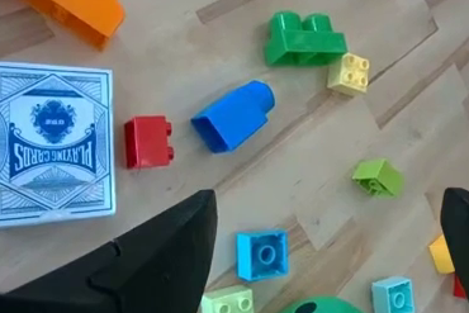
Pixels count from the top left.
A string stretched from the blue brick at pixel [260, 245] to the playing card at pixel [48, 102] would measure 17 centimetres.
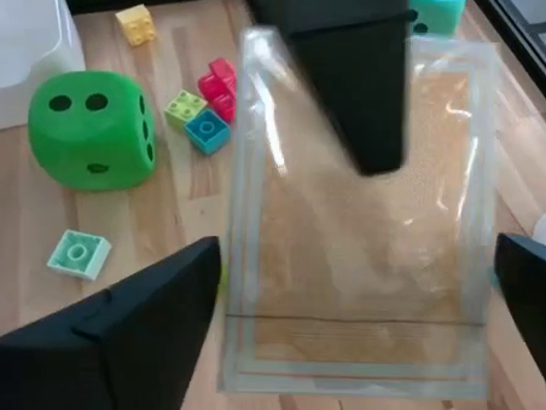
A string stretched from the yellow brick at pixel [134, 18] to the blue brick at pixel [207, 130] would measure 17 centimetres.
